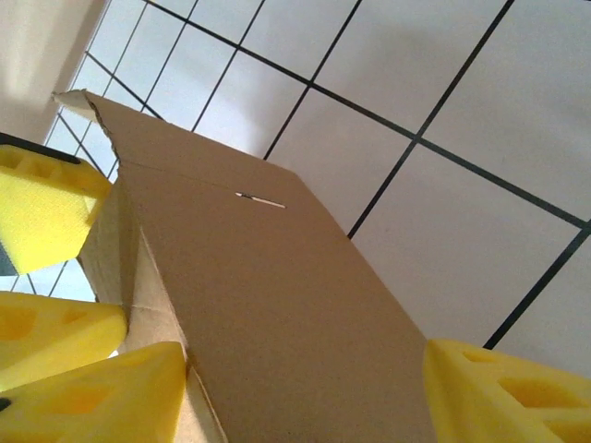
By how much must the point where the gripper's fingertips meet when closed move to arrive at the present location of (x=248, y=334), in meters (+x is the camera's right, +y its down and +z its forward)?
(-0.016, -0.002, 0.015)

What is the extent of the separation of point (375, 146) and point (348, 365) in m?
0.15

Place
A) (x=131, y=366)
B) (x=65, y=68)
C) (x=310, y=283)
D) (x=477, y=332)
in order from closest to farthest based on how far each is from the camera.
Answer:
(x=131, y=366), (x=310, y=283), (x=477, y=332), (x=65, y=68)

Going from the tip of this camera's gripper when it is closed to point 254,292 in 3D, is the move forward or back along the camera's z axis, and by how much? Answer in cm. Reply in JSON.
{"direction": "forward", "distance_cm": 3.2}

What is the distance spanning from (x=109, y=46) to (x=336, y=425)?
0.54 meters

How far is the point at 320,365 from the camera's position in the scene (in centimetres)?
11.9

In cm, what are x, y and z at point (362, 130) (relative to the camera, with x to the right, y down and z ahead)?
(4.5, -6.4, 24.6)

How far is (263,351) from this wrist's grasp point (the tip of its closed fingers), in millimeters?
18

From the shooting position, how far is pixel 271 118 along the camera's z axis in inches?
11.63

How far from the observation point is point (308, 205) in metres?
0.23

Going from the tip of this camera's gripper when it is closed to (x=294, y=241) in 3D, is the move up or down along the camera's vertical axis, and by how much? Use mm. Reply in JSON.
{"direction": "up", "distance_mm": 27}

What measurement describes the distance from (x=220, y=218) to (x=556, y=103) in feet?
0.59

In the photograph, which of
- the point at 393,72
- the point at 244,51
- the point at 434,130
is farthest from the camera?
the point at 244,51

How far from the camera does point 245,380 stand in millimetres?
94

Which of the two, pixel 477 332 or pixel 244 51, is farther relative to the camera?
pixel 244 51

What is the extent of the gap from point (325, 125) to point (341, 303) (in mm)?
147

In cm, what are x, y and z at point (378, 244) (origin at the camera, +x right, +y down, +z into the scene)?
(5.2, 1.2, 22.8)

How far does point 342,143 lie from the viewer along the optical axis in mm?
254

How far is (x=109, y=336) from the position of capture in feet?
0.37

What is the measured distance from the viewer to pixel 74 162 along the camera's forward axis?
155mm

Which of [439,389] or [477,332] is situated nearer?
[439,389]

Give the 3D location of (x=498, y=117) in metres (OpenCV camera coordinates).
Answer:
(0.112, -0.059, 0.200)

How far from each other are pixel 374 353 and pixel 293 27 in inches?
10.39

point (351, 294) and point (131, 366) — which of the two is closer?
point (131, 366)

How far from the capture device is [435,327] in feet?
0.66

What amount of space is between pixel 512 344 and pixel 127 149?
19.9cm

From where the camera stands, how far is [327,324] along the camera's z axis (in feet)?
0.46
